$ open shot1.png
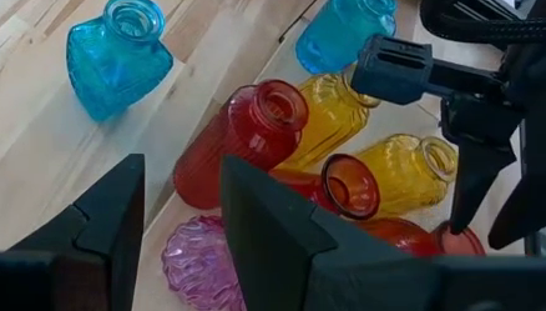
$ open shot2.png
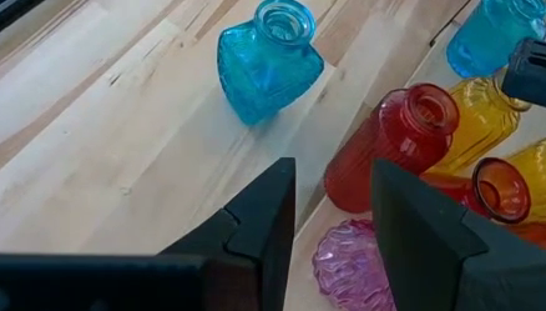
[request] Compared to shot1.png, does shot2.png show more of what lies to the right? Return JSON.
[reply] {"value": "no"}
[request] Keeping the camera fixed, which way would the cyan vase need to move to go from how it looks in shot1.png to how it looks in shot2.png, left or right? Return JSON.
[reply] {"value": "right"}
